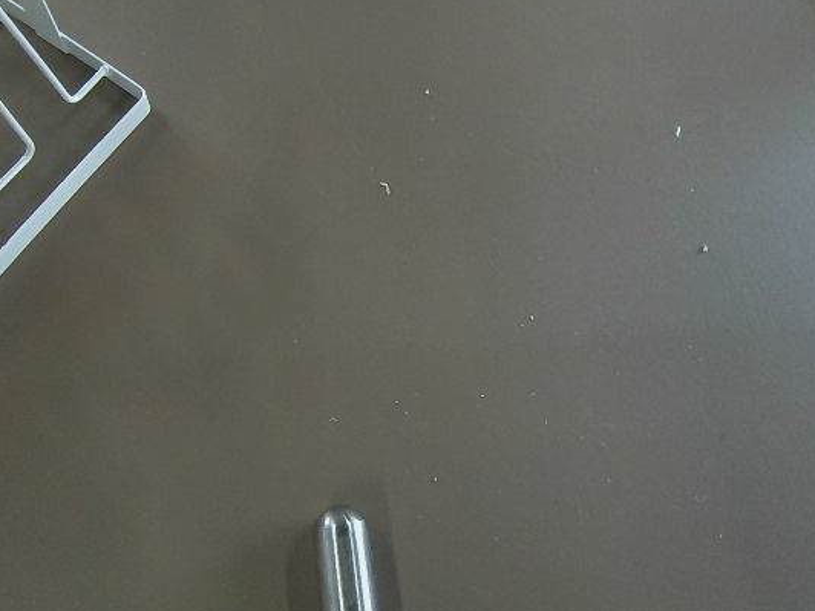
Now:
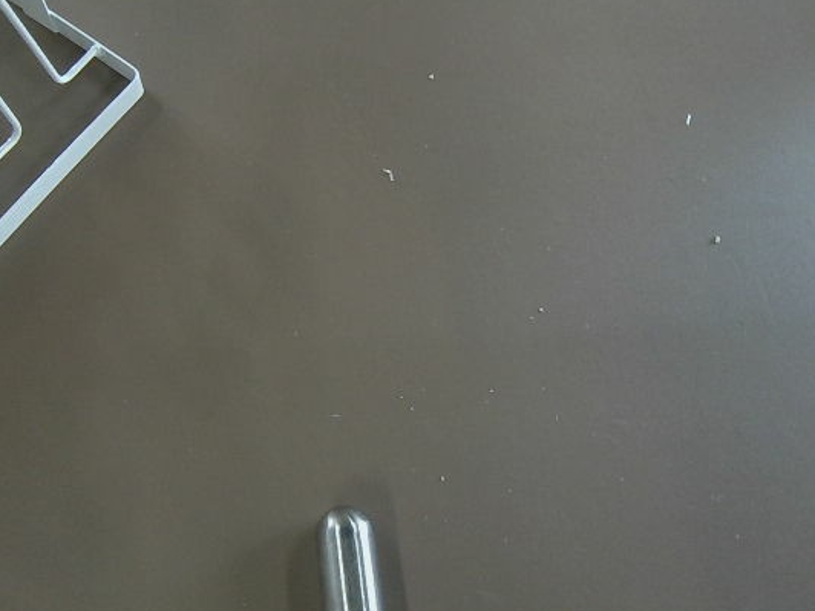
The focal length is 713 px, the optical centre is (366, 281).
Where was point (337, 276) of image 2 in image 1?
[335, 285]
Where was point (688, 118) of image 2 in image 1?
[678, 130]
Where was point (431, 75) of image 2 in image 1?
[426, 90]
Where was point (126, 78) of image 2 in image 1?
[134, 97]
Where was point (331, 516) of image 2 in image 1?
[328, 515]
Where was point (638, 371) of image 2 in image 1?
[625, 376]
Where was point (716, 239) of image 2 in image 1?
[704, 248]
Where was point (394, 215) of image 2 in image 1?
[390, 226]
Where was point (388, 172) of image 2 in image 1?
[385, 185]
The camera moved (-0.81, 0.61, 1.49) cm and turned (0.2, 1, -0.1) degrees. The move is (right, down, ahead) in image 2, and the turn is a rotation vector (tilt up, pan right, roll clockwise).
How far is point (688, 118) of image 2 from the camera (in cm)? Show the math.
Same point in image 1: (678, 130)
Lens distortion: small
Corrected for the turn = (678, 130) rotated by (-0.2, -1, 0.1) degrees = (663, 134)
Shift in x = 663 - 688 = -25 px
Pixels from centre = 663 - 366 = 297 px
Depth = (focal length * move right - pixels from centre * move ahead) / shift = (713 * (-0.81) - 297 * 1.49) / (-25) = (-577.53 - 442.53) / (-25) = -1020.06 / (-25) = 40.8 cm
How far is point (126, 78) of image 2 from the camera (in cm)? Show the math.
Same point in image 1: (134, 97)
Lens distortion: small
Corrected for the turn = (134, 97) rotated by (-0.2, -1, 0.1) degrees = (121, 98)
Shift in y = 98 - 78 = 20 px
Pixels from centre = 98 - 281 = -183 px
Depth = (focal length * move down - pixels from centre * move ahead) / shift = (713 * 0.61 - (-183) * 1.49) / 20 = (434.93 - (-272.67)) / 20 = 707.6 / 20 = 35.4 cm
